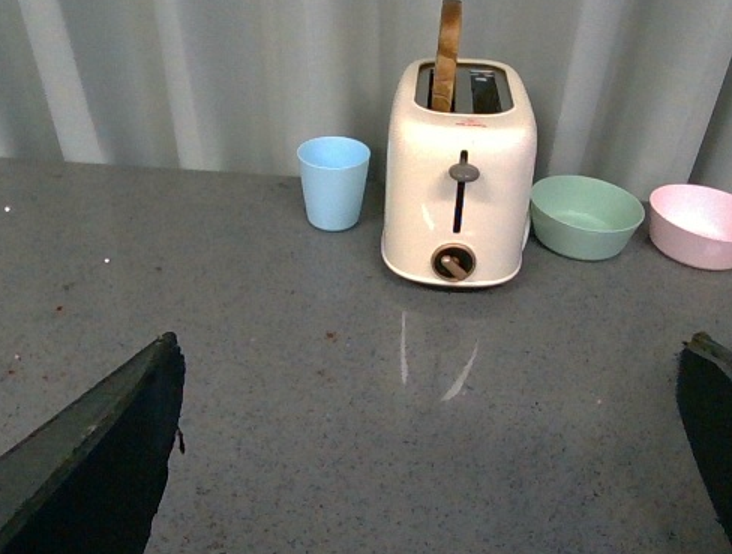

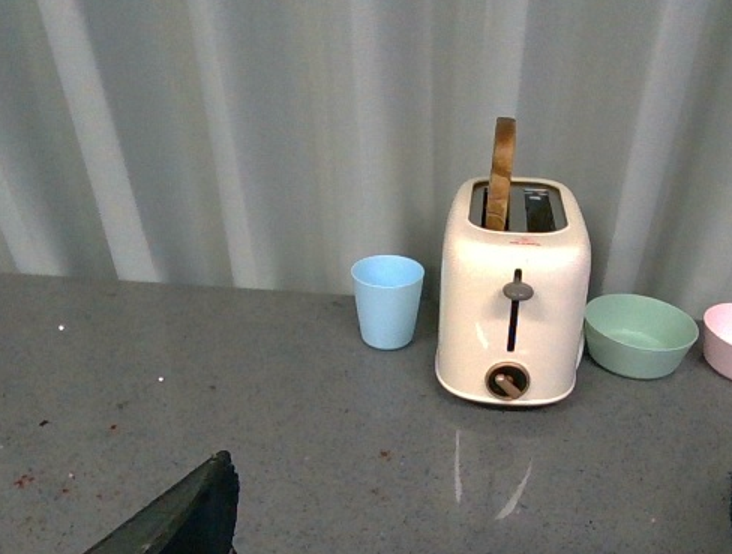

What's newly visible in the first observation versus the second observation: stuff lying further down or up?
down
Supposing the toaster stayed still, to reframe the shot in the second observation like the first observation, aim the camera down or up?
down
